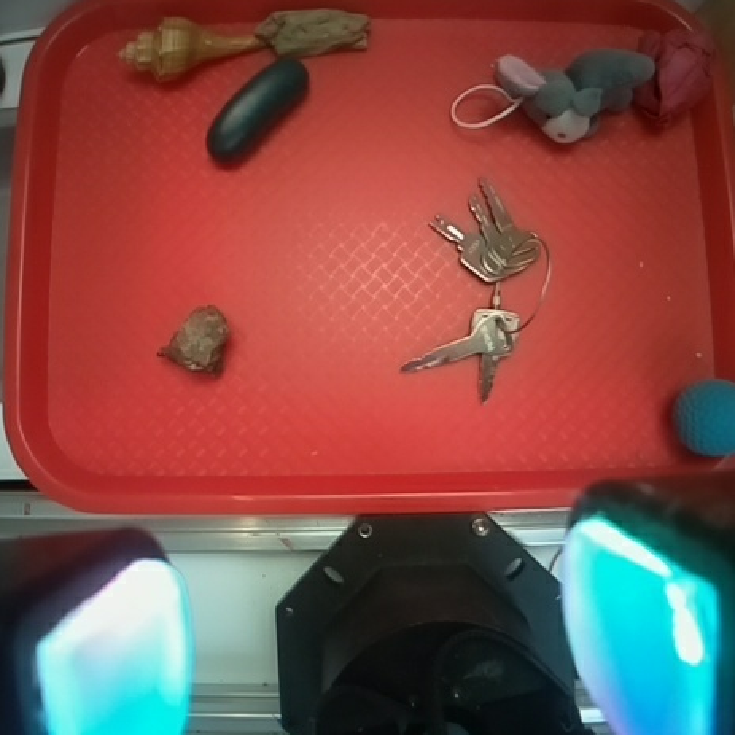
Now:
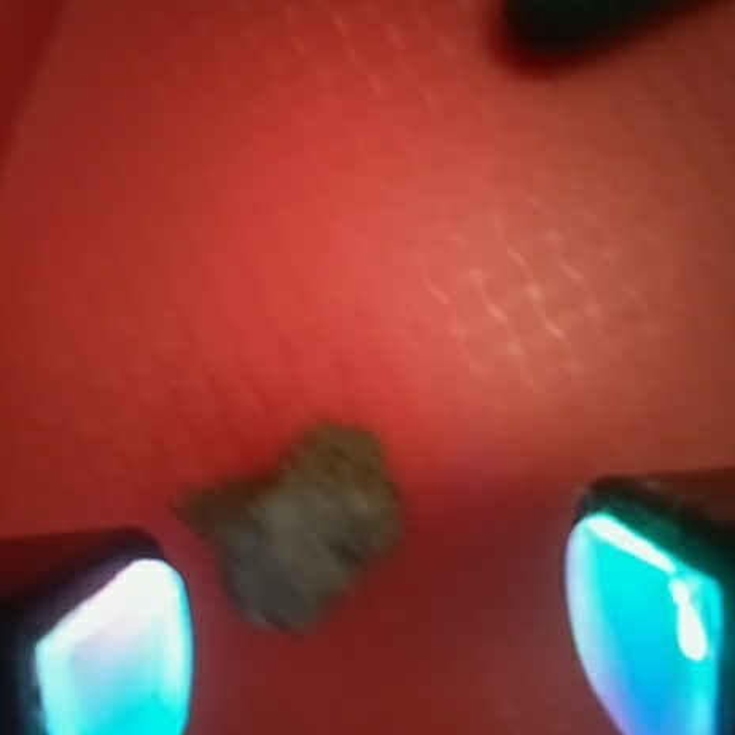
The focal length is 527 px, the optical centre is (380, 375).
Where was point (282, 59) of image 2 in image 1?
[142, 191]
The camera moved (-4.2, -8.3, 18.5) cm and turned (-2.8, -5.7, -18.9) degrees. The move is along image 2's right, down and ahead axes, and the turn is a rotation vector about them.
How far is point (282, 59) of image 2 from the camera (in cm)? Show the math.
Match in image 1: (142, 191)
Lens distortion: too large to triangulate
Estimated depth: about 11.6 cm
